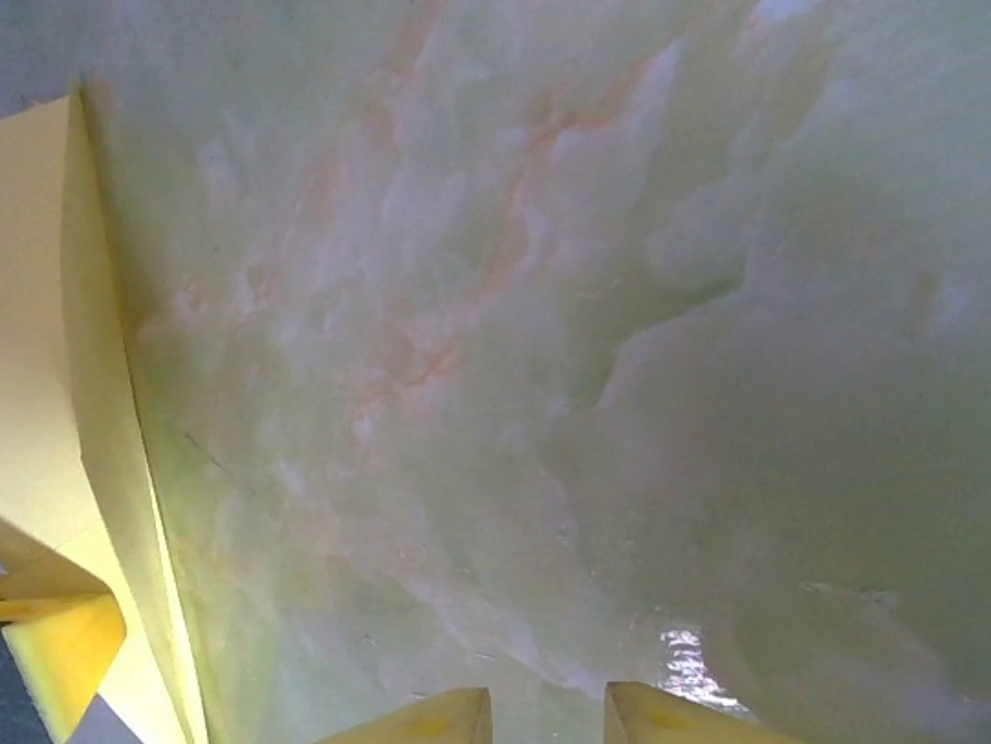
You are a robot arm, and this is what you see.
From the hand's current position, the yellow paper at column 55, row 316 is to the left.
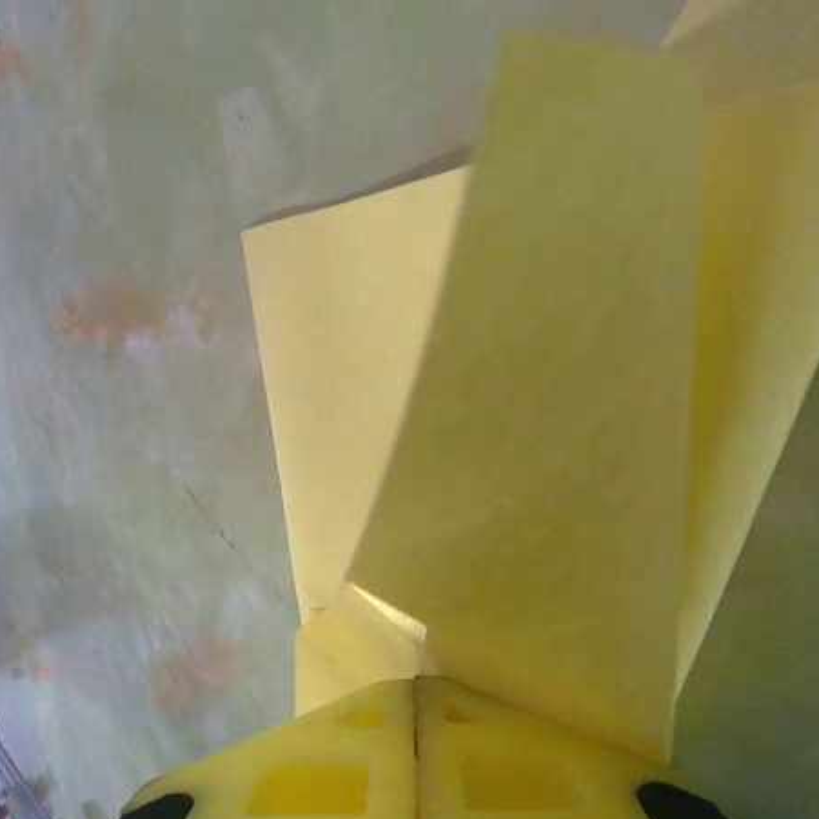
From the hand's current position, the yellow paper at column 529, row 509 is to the right.
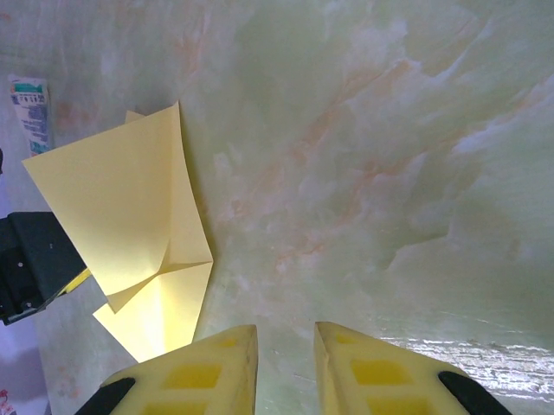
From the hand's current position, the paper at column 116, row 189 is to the left.
